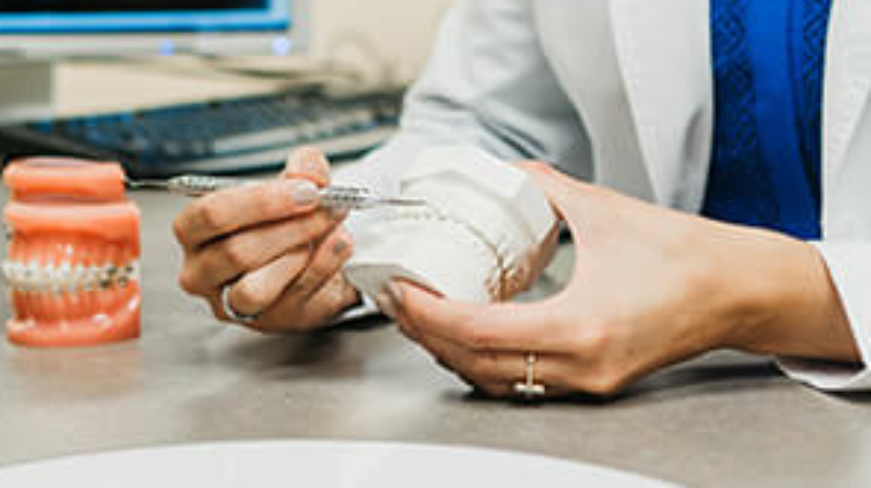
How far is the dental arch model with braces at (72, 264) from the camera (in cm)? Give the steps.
Edges: (72, 159), (72, 347)
Real span ~ 9.6 cm
Apparent span = 347 - 159 = 188 px
Focal length ~ 1770 px
Depth = focal length * real span / apparent span = 1770 * 9.6 / 188 = 90.4 cm
